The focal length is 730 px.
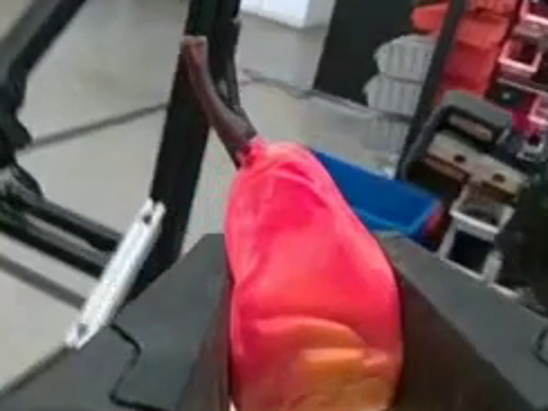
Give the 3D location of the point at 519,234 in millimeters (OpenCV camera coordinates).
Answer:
(113, 13, 346)

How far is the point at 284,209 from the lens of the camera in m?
0.10

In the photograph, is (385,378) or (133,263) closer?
(385,378)

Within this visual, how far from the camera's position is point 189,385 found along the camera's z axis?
0.07m

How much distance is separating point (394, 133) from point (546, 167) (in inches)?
102.55

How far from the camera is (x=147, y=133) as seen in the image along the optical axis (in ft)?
12.06

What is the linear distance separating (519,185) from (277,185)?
0.28m

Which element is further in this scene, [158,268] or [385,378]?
[158,268]

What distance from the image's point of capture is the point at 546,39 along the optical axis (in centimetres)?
216.3

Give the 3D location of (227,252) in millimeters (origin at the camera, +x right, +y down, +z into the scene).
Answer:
(-6, 6, 97)

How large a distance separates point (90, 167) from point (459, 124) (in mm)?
2901

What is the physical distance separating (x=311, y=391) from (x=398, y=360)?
1.2cm

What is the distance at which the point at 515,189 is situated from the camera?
35.4 cm

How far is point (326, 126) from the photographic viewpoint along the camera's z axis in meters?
4.31

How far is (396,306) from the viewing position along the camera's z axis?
0.09 metres

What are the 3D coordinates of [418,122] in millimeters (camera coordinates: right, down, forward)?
(542, -319, 2760)

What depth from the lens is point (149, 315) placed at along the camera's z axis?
0.08 m

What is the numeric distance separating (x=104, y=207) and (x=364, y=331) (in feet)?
9.04

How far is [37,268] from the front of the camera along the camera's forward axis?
241.0 centimetres

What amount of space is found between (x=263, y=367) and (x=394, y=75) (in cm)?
283.2
